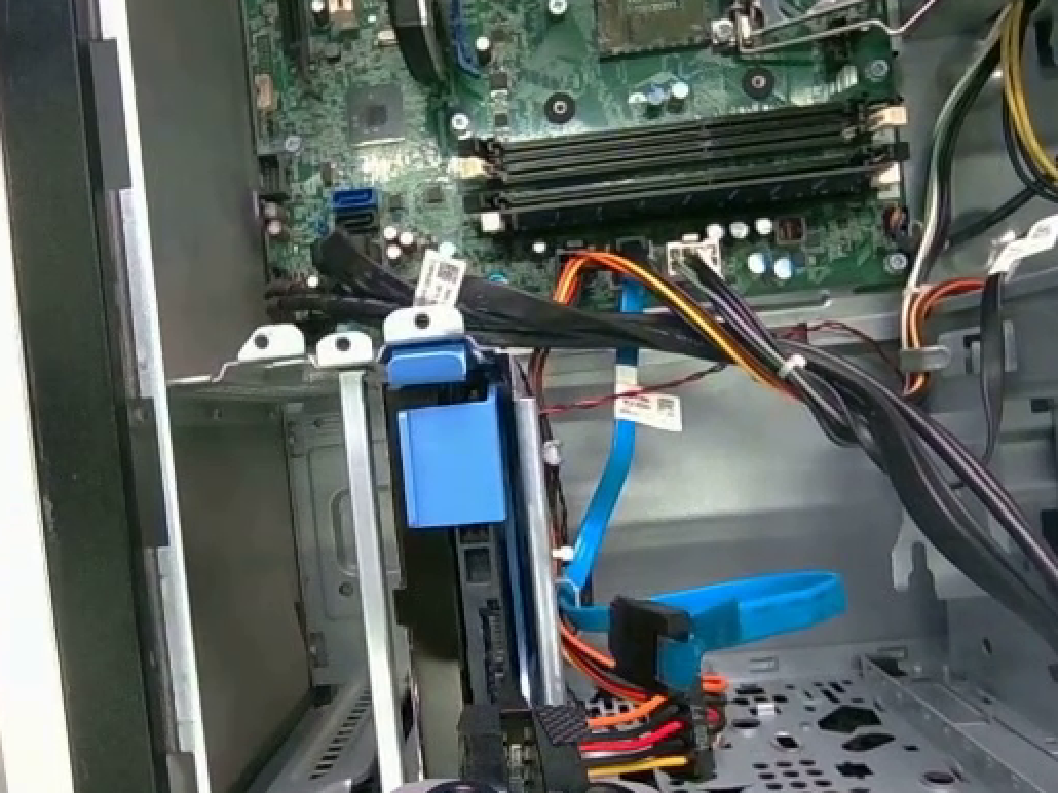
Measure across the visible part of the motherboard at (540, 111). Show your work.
Physical size: about 24.1 cm
Edge pixels: (253, 111), (902, 111)
Size in pixels = 902 - 253 = 649 px
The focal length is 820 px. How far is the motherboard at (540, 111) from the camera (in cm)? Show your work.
Depth = focal length * physical size / size in pixels = 820 * 24.1 / 649 = 30.4 cm
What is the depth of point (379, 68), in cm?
31.9
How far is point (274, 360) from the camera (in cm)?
18.3
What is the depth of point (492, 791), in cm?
11.2
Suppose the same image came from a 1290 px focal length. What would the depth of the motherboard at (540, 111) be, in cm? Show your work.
Depth = focal length * physical size / size in pixels = 1290 * 24.1 / 649 = 47.9 cm
